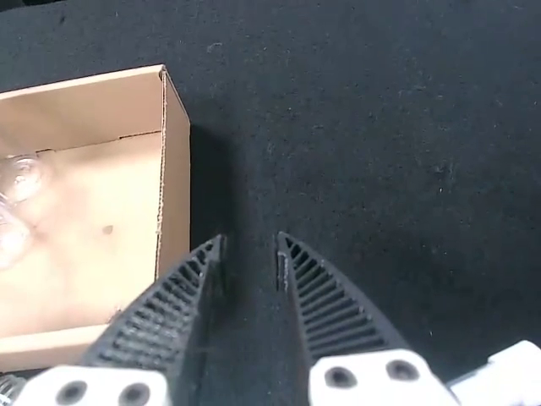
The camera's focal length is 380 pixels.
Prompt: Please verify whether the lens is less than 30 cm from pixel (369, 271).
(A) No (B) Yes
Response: B

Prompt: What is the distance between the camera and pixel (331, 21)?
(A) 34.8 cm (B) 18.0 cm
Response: A

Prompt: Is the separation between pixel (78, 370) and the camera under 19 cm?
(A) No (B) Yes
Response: B

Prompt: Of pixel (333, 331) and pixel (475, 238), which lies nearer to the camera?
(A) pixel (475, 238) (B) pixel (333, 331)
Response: B

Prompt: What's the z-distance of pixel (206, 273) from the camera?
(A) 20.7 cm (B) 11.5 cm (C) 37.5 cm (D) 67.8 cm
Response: B

